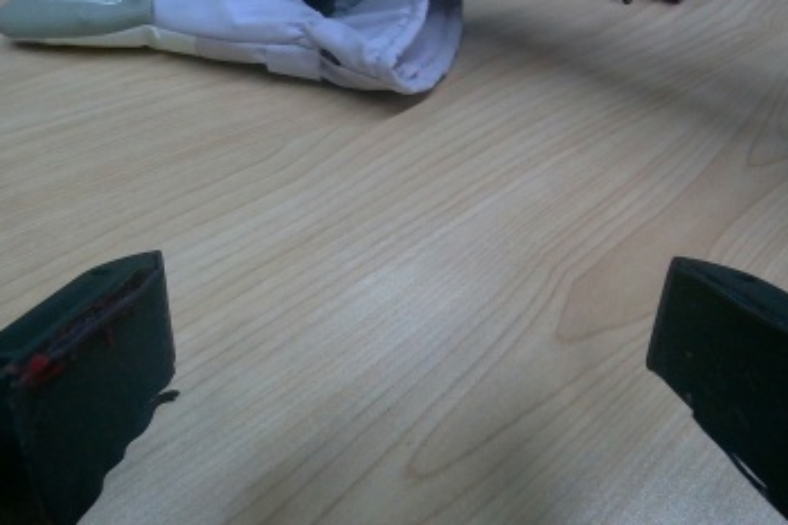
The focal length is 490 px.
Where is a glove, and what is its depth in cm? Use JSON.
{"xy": [377, 46], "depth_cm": 20.8}
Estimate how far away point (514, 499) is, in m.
0.113
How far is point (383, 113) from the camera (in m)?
0.223
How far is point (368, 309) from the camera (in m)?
0.149
